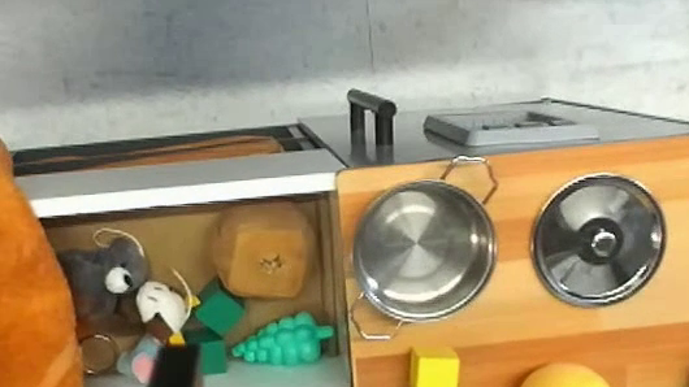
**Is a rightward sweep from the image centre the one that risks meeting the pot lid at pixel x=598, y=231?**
Yes

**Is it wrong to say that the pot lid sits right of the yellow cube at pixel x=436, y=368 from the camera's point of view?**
No

